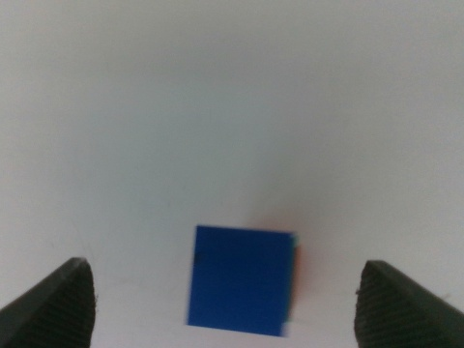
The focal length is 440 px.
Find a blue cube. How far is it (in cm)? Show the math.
Location: (243, 264)
Edges: (236, 329), (246, 230)
Apparent span = sqrt((246 - 236)^2 + (329 - 230)^2) = 100 px
Physical span ≈ 4.8 cm
Distance from the camera = focal length * physical span / apparent span = 440 * 4.8 / 100 = 21.1 cm
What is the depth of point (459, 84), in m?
0.345
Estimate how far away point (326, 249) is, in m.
0.338
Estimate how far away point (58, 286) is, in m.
0.098
